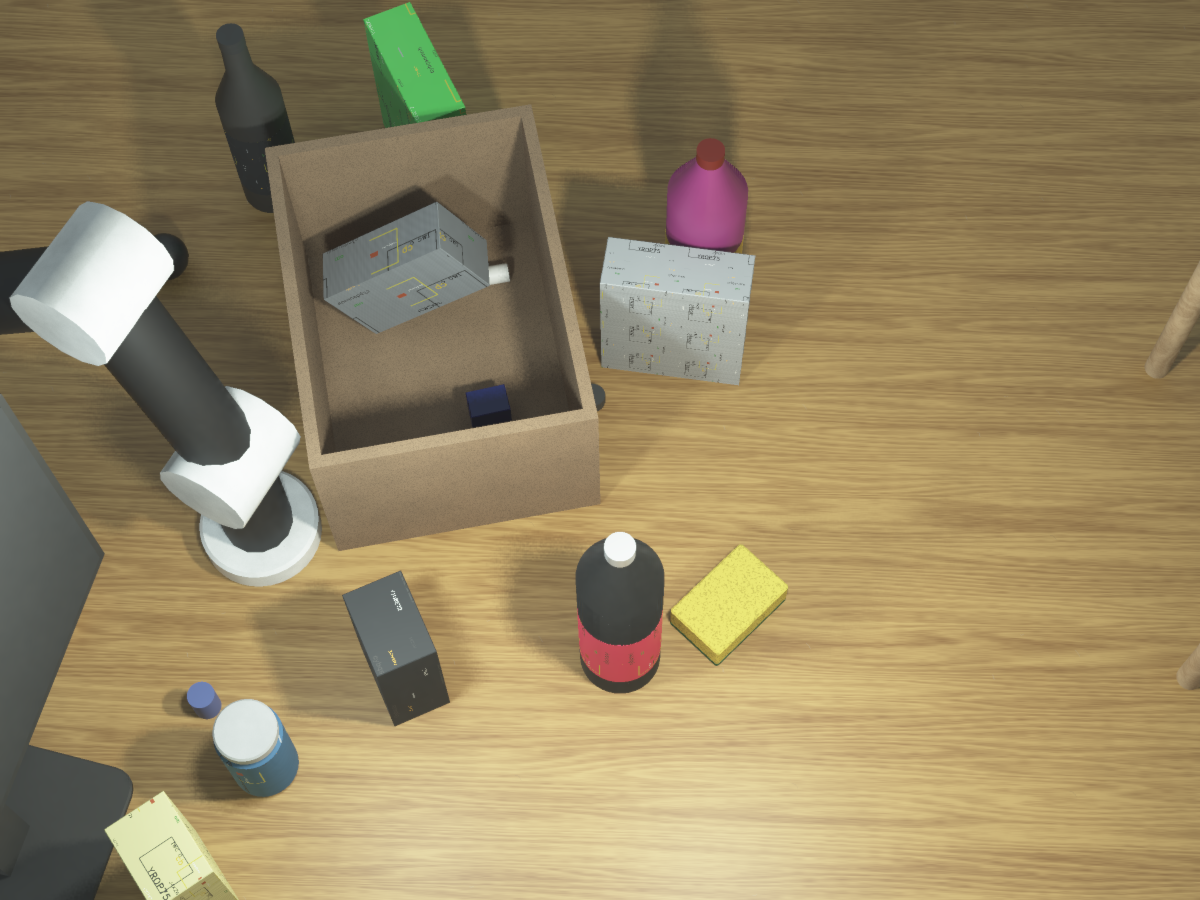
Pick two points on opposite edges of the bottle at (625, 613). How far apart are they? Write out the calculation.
Real size ≈ 8.4 cm
Edge pixels: (577, 613), (662, 613)
Apparent size = 662 − 577 = 85 px
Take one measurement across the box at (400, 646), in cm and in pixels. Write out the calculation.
Real size ≈ 6.6 cm
Edge pixels: (367, 660), (428, 635)
Apparent size = √((428 − 367)² + (660 − 635)²) = 66 px
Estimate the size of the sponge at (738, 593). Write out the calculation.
Real size ≈ 11.9 cm
Edge pixels: (690, 642), (766, 566)
Apparent size = √((766 − 690)² + (642 − 566)²) = 107 px
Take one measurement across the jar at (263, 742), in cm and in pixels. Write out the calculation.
Real size ≈ 6.8 cm
Edge pixels: (225, 764), (286, 731)
Apparent size = √((286 − 225)² + (764 − 731)²) = 69 px
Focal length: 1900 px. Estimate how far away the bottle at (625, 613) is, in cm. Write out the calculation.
Depth = focal length × real size ÷ apparent size = 1900 × 8.4 ÷ 85 = 187.8 cm
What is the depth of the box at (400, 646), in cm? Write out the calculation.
Depth = focal length × real size ÷ apparent size = 1900 × 6.6 ÷ 66 = 190.0 cm
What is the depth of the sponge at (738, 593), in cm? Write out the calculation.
Depth = focal length × real size ÷ apparent size = 1900 × 11.9 ÷ 107 = 211.3 cm
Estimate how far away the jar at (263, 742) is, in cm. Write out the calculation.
Depth = focal length × real size ÷ apparent size = 1900 × 6.8 ÷ 69 = 187.2 cm
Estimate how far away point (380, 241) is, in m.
2.156
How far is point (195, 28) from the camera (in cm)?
244.9
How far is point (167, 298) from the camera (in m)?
2.277
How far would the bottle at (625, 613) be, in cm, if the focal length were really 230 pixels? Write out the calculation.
Depth = focal length × real size ÷ apparent size = 230 × 8.4 ÷ 85 = 22.7 cm
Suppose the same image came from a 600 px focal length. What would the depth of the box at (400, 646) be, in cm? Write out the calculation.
Depth = focal length × real size ÷ apparent size = 600 × 6.6 ÷ 66 = 60.0 cm
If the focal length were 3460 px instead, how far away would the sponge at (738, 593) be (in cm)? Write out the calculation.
Depth = focal length × real size ÷ apparent size = 3460 × 11.9 ÷ 107 = 384.8 cm
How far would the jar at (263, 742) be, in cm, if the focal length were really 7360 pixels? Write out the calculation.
Depth = focal length × real size ÷ apparent size = 7360 × 6.8 ÷ 69 = 725.3 cm
